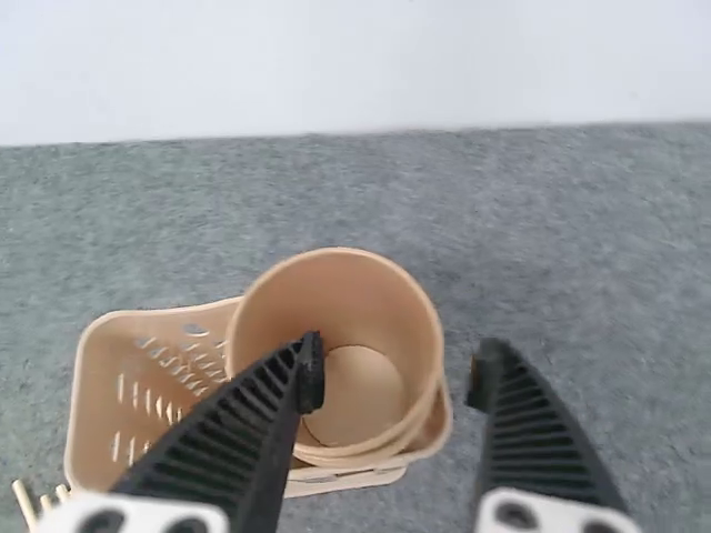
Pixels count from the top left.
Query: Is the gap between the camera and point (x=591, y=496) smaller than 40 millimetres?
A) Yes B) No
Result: B) No
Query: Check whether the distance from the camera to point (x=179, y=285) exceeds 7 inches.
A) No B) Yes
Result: B) Yes
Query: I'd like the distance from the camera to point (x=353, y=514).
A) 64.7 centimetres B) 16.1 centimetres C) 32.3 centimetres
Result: C) 32.3 centimetres
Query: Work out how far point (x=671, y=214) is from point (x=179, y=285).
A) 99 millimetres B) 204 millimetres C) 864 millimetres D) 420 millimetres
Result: D) 420 millimetres
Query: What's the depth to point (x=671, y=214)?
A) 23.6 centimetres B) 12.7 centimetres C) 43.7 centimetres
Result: C) 43.7 centimetres
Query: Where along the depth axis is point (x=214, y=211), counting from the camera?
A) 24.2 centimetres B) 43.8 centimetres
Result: B) 43.8 centimetres
